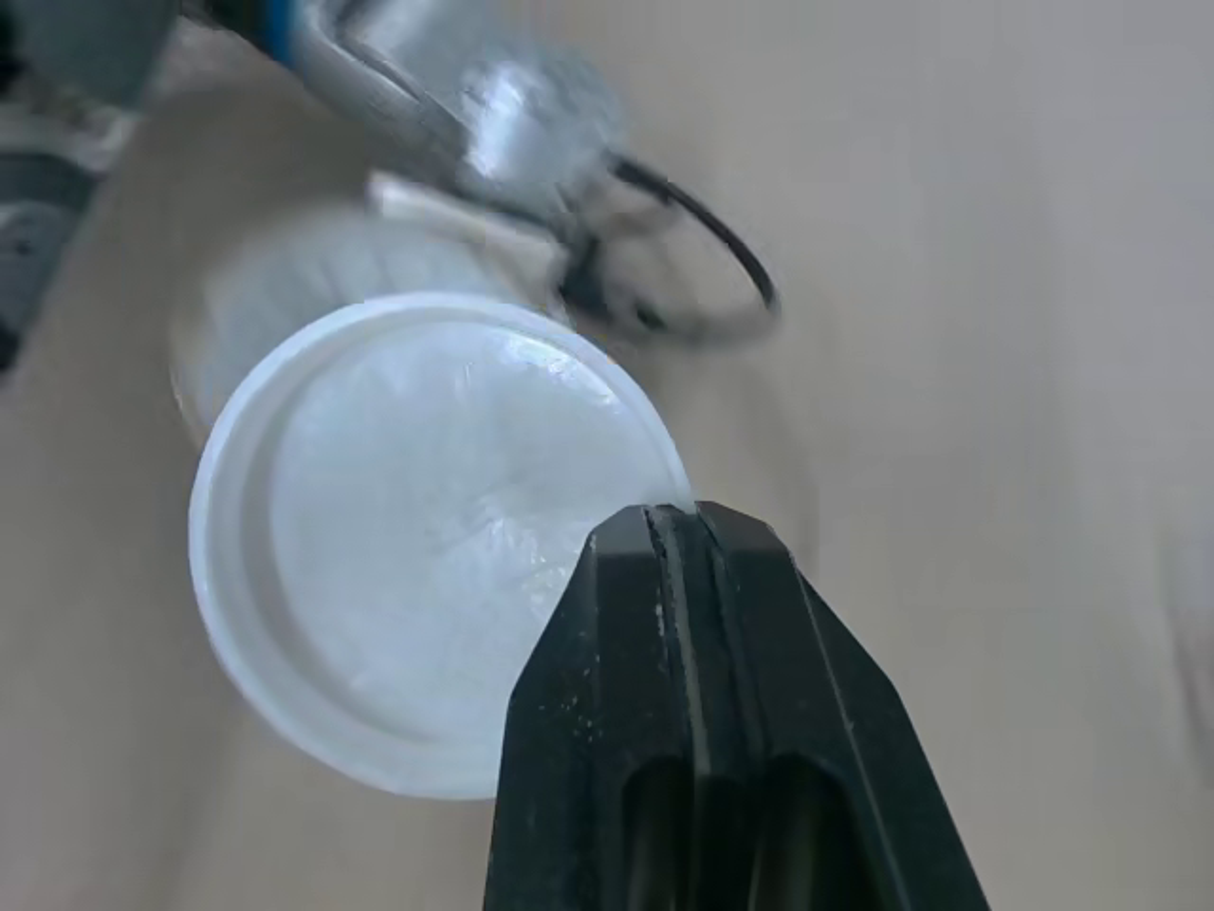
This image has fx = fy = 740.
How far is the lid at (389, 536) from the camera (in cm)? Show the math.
Actual size ≈ 6.5 cm
Opposite edges: (265, 718), (541, 316)
Apparent size = √((541 - 265)² + (718 - 316)²) = 488 px
Distance from the camera = focal length × actual size / apparent size = 740 × 6.5 / 488 = 9.9 cm
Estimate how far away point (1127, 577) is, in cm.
32.8
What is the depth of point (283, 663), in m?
0.098
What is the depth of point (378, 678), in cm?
10.2
